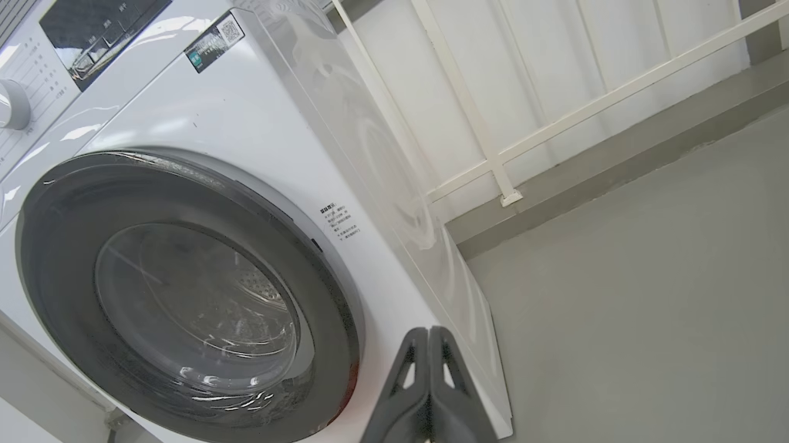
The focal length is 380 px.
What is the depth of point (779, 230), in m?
0.672
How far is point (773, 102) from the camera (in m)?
1.001
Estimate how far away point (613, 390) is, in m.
0.610
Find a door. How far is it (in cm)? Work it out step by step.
Location: (62, 255)
Endpoints: (33, 189), (343, 407)
Size in the image = √((343 − 33)² + (407 − 189)²) = 379 px
Real size ≈ 45.3 cm
Depth = focal length × real size / size in the image = 380 × 45.3 / 379 = 45.4 cm
